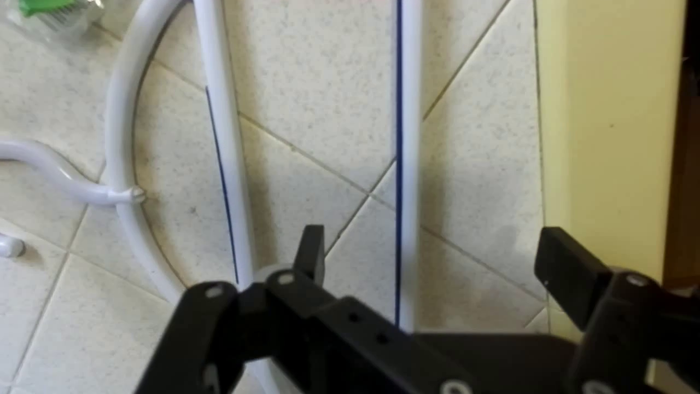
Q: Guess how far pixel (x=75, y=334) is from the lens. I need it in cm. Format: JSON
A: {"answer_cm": 22.2}
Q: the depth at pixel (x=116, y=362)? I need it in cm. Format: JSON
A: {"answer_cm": 22.8}
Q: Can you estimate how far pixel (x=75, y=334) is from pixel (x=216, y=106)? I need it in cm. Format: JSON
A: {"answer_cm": 15.8}
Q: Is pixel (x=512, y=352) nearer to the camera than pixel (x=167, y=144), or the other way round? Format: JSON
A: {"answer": "pixel (x=512, y=352)"}
